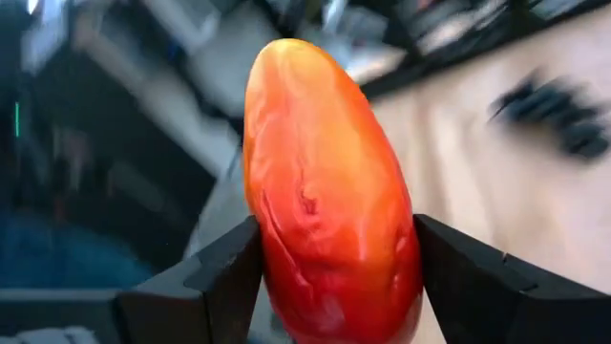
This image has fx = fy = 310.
Query: What is the distance between the camera and the surface at [452, 284] in cm? Answer in JSON.
Result: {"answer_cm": 7.8}
Query: depth from camera for the surface at [330, 262]
[cm] Answer in JSON.
Result: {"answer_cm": 8.2}
Query: which is nearer, the surface at [576, 261] or the surface at [283, 259]
Answer in JSON.
Result: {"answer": "surface at [283, 259]"}
Query: what depth is the surface at [400, 183] at
[cm] Answer in JSON.
Result: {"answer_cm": 9.5}
Query: Is the surface at [300, 257] more remote from the camera than the surface at [431, 136]? Answer in JSON.
Result: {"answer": false}
